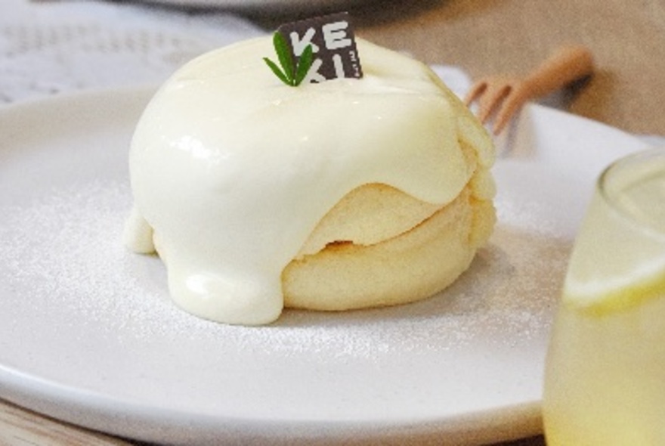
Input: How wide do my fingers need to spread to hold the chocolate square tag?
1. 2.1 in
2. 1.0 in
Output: 2
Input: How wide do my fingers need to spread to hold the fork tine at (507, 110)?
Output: 0.2 in
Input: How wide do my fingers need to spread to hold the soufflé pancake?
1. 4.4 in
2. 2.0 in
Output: 1
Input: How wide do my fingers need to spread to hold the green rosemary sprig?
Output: 0.6 in
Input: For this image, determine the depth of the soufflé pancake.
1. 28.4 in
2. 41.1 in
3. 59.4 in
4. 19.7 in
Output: 4
